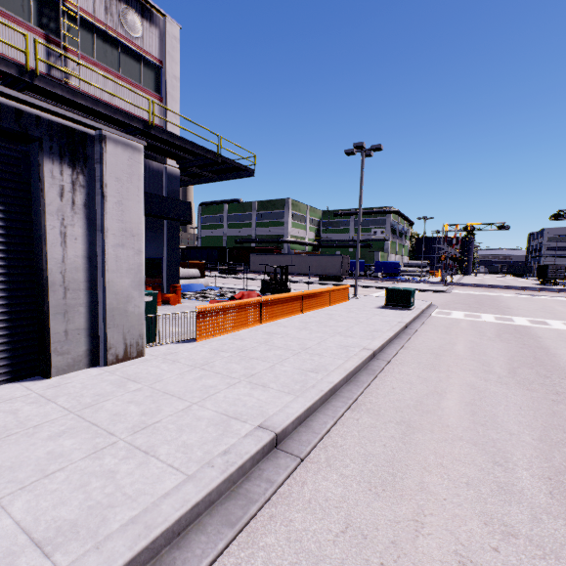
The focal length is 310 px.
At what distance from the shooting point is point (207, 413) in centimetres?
475

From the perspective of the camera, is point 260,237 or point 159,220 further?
point 260,237

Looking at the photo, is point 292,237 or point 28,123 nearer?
point 28,123

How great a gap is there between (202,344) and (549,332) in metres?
14.2

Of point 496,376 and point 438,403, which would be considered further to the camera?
point 496,376

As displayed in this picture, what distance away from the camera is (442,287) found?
35548 millimetres

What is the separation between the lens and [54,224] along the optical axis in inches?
229

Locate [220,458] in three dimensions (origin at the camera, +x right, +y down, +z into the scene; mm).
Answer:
(-737, 2072, 3609)

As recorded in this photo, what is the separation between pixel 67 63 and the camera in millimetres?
12947

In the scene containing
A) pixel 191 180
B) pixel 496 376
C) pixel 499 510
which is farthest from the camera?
pixel 191 180

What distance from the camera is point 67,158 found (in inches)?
235

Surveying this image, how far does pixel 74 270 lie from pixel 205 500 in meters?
5.17

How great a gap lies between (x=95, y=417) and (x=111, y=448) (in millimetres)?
950

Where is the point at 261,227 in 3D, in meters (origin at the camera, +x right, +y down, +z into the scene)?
(-4.56, -11.60, 65.91)

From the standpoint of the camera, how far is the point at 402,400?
6.08 meters

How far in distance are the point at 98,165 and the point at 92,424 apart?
494cm

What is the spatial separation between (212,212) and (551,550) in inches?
2942

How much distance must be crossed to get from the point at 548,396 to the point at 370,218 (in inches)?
2649

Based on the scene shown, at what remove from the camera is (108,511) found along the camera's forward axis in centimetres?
281

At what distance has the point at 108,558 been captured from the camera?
2341 millimetres

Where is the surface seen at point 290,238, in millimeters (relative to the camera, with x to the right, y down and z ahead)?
(1539, -9051, 63901)

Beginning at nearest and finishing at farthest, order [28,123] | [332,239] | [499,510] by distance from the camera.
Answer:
[499,510] < [28,123] < [332,239]

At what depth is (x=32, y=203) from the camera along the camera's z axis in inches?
226
